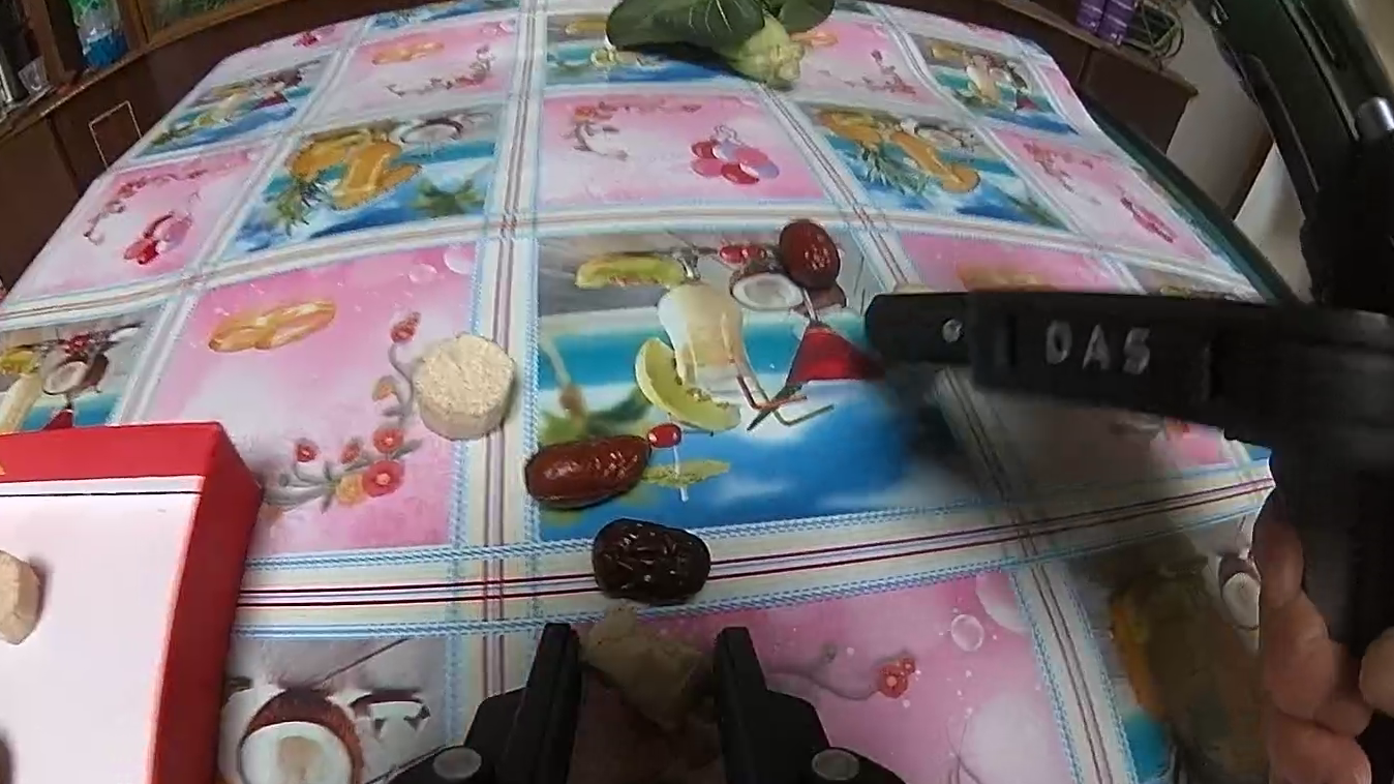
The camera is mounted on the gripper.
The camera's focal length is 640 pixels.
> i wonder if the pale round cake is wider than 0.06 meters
No.
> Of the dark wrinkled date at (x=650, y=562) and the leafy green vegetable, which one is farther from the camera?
The leafy green vegetable.
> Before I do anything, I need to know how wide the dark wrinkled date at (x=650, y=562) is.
0.018 meters.
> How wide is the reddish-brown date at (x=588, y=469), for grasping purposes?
0.017 meters.
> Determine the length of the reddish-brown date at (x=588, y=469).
0.031 meters.
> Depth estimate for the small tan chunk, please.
0.131 meters.
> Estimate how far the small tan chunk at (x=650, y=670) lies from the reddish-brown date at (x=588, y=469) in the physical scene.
0.051 meters.
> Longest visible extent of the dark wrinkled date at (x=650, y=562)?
0.027 meters.
